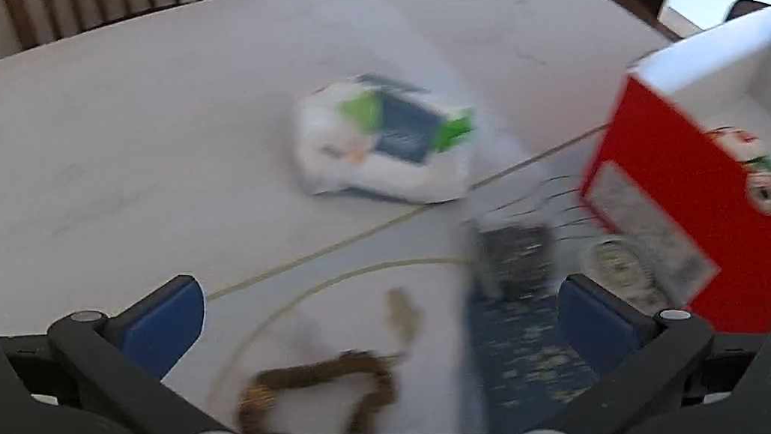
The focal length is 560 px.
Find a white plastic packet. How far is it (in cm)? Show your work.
Location: (377, 136)
Edge pixels: (293, 129), (470, 145)
Apparent size = sqrt((470 - 293)**2 + (145 - 129)**2) = 178 px
Actual size ~ 10.9 cm
Distance = focal length * actual size / apparent size = 560 * 10.9 / 178 = 34.3 cm
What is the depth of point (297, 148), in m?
0.35
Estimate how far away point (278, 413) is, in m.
0.25
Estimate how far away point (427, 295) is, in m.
0.31
